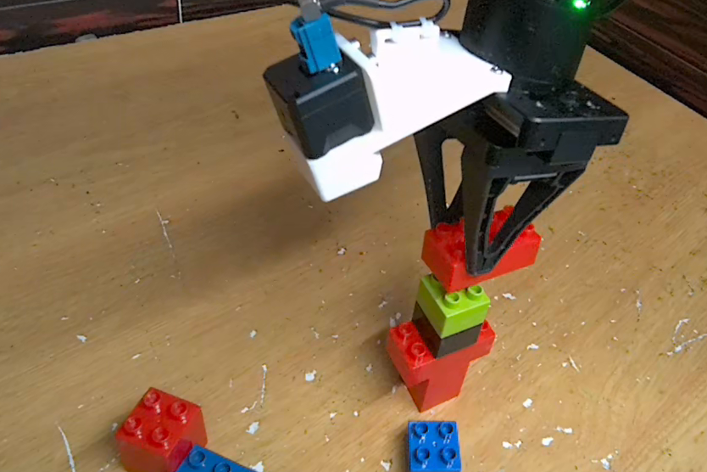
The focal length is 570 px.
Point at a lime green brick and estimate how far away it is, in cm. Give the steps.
Location: (456, 310)
Edge pixels: (417, 301), (486, 316)
Size in the image = √((486 − 417)² + (316 − 301)²) = 71 px
True size ≈ 4.1 cm
Distance = focal length × true size / size in the image = 570 × 4.1 / 71 = 32.9 cm
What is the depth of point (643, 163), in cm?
65.6
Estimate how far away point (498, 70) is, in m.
0.25
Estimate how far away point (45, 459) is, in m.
0.32
